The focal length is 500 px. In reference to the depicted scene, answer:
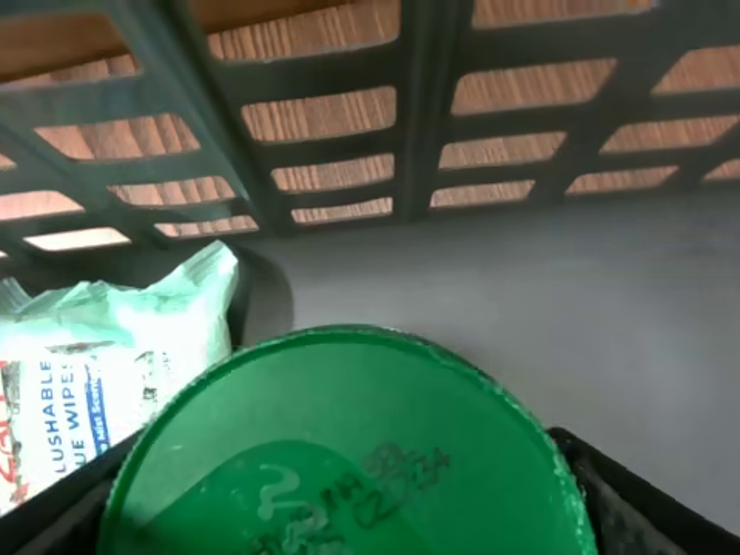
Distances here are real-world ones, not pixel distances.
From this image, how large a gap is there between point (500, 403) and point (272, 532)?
35 millimetres

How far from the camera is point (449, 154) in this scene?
0.107 m

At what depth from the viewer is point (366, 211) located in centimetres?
13.3

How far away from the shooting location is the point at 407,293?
153mm

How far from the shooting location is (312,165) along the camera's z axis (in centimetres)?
10.4

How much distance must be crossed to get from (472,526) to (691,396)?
0.118 metres

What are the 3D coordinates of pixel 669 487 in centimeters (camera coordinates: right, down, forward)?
(8.7, 6.1, 14.6)

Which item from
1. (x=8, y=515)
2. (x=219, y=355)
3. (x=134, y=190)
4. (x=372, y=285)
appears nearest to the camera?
(x=8, y=515)

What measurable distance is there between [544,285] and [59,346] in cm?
13.7

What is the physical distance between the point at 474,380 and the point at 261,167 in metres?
0.062

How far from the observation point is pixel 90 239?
0.132m

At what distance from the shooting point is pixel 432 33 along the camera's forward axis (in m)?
0.070

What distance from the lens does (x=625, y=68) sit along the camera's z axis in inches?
3.26

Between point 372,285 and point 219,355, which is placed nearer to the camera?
point 219,355

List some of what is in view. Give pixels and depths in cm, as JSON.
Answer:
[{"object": "green lid", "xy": [341, 417], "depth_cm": 6.7}]

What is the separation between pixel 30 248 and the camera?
131 mm

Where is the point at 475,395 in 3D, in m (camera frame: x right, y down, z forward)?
(0.014, 0.016, 0.068)

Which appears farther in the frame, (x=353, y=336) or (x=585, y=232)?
(x=585, y=232)
